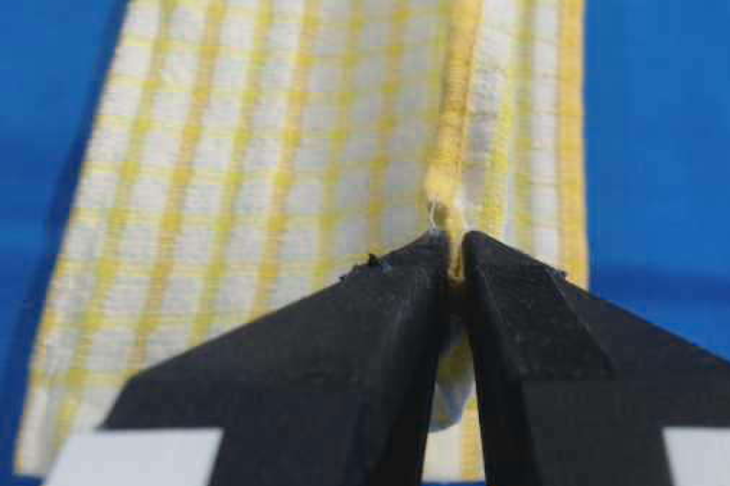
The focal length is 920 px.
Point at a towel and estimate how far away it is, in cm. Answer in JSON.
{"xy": [344, 75], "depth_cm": 25.4}
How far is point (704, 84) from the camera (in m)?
0.281
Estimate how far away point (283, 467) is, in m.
0.072
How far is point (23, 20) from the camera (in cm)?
24.2
